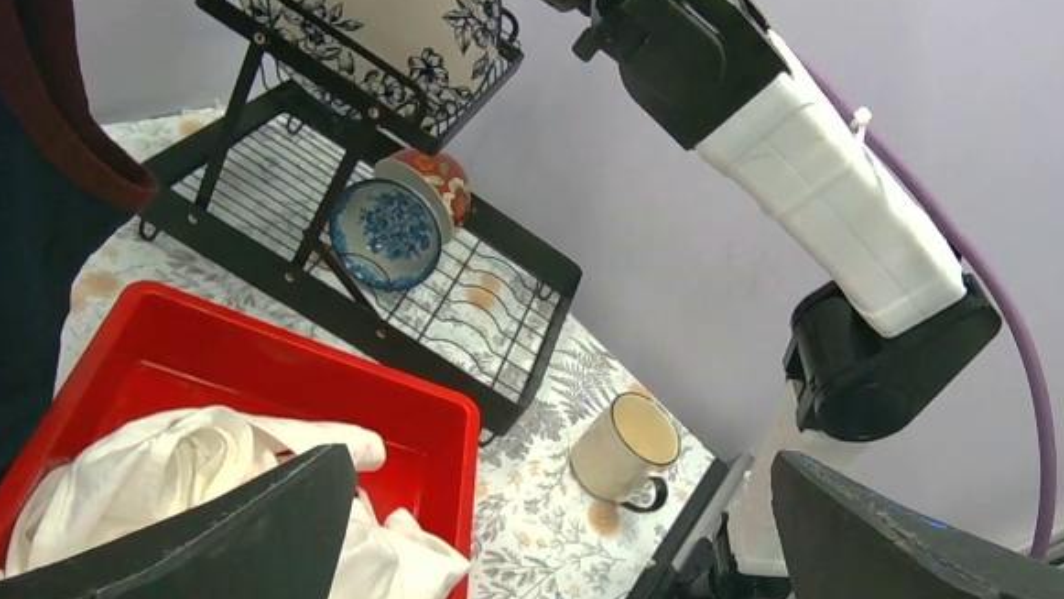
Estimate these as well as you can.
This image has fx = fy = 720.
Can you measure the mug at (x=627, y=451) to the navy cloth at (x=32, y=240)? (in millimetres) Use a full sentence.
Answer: The distance of the mug at (x=627, y=451) from the navy cloth at (x=32, y=240) is about 511 mm.
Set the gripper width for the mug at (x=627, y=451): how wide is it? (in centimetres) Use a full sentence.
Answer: The mug at (x=627, y=451) measures 10.3 cm across.
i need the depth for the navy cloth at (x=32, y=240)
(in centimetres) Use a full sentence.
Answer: Relative to the camera, the navy cloth at (x=32, y=240) sits at a depth of 35.0 cm.
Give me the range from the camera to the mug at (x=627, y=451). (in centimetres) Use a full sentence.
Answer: From the viewpoint of this photo, the mug at (x=627, y=451) is 71.8 cm away.
